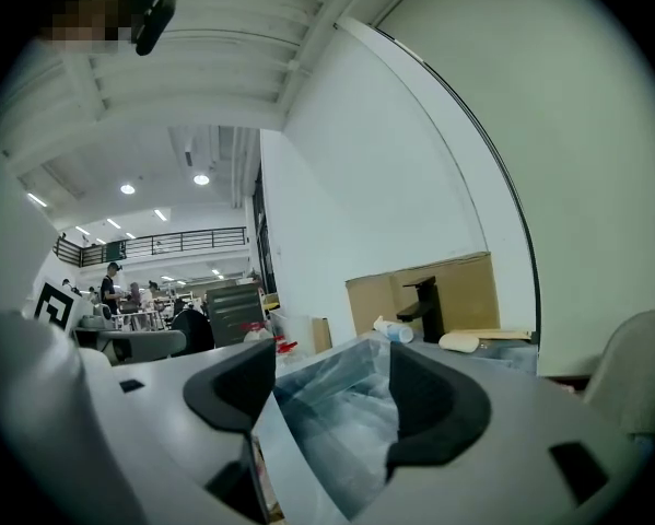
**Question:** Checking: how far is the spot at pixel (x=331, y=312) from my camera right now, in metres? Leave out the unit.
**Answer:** 1.036

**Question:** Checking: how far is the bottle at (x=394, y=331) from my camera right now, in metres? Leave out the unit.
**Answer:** 0.416

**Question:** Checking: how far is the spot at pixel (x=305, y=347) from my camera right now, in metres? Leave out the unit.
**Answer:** 1.222

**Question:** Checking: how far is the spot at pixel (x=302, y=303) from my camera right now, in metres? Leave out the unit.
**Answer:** 1.500

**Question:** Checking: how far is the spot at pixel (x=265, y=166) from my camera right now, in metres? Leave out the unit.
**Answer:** 2.386

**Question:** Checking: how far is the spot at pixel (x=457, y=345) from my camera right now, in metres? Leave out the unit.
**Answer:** 0.279

